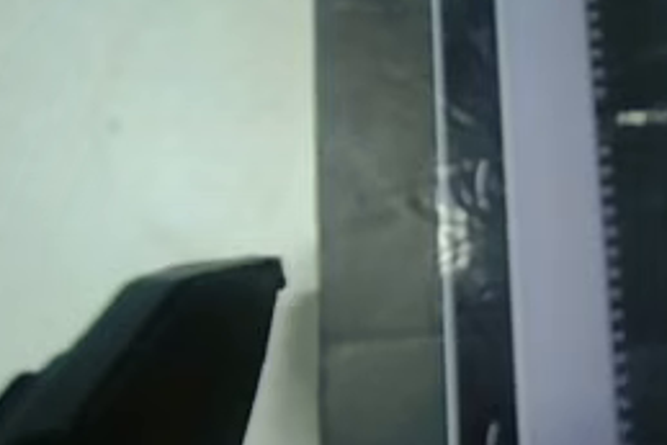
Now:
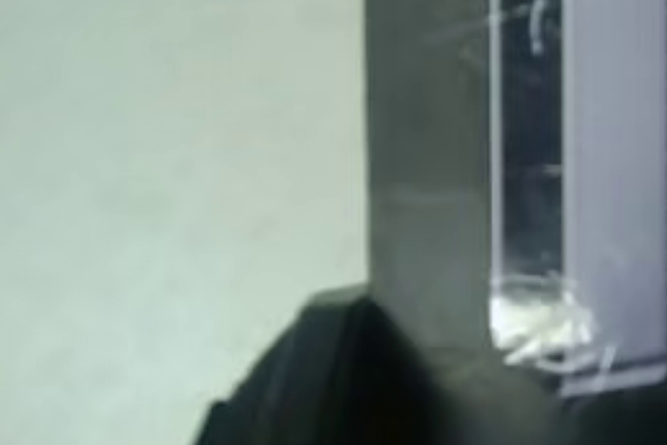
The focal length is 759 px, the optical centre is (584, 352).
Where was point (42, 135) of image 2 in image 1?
out of view
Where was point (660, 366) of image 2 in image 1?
moved
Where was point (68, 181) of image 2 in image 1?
out of view
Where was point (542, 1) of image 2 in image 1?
moved
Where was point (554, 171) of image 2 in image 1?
moved
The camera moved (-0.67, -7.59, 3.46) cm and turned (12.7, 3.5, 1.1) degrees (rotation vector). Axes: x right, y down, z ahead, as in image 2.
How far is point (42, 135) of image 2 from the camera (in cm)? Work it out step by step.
Match in image 1: out of view, so can't triangulate
Depth by eye ≈ 14.0 cm
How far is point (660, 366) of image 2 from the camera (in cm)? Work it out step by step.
Match in image 1: it moved, so can't triangulate
Depth by eye ≈ 9.3 cm
